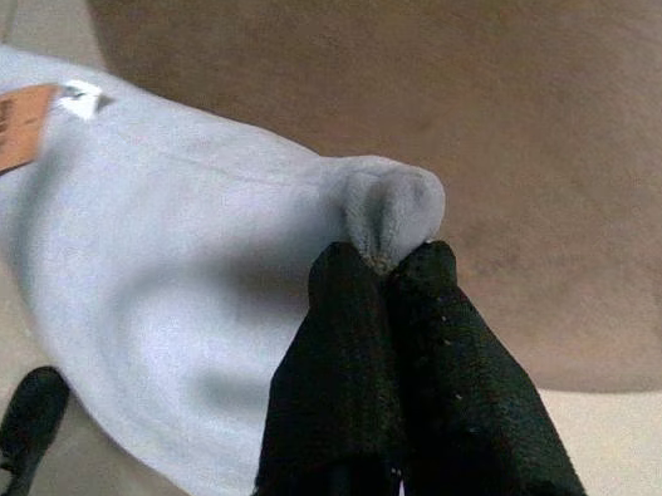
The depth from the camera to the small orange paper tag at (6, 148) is 200 mm.
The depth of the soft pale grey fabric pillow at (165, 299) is 137 mm.
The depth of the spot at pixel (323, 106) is 388 mm.
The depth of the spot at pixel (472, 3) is 419 mm.
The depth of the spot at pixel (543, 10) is 429 mm.
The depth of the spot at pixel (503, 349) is 69 mm.
